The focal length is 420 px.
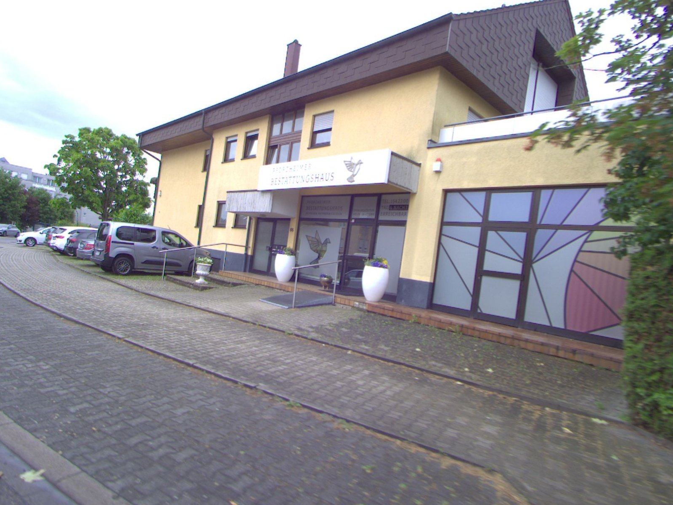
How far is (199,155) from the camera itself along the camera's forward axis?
21.9 meters

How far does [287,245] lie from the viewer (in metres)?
14.4

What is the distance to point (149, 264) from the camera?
1465cm

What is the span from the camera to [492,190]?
31.4 ft

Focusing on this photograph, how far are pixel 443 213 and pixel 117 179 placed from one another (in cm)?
3273

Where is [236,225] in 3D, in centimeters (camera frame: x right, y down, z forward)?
(-421, -109, 1719)

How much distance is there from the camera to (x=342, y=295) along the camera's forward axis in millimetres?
11163

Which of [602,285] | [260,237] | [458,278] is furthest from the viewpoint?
[260,237]

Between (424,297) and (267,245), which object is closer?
(424,297)

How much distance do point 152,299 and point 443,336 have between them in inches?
268

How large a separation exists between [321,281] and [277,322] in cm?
427

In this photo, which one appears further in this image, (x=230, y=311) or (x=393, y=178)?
(x=393, y=178)

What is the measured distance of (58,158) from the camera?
109 feet

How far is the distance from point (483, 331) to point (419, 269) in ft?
9.46

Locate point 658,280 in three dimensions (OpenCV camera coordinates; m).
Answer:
(3.18, 0.28, 4.31)

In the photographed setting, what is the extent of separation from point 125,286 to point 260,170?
6.92 meters

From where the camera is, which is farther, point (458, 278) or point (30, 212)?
point (30, 212)

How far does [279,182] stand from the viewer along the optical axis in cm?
1277

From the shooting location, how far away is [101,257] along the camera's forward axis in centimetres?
1397

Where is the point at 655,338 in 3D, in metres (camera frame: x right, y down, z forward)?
(3.17, 0.83, 4.32)

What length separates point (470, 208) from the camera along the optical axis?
10.0m

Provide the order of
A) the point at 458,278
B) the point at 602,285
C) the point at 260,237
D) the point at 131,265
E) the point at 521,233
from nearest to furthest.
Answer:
1. the point at 602,285
2. the point at 521,233
3. the point at 458,278
4. the point at 131,265
5. the point at 260,237

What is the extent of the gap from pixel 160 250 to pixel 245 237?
3.24 m
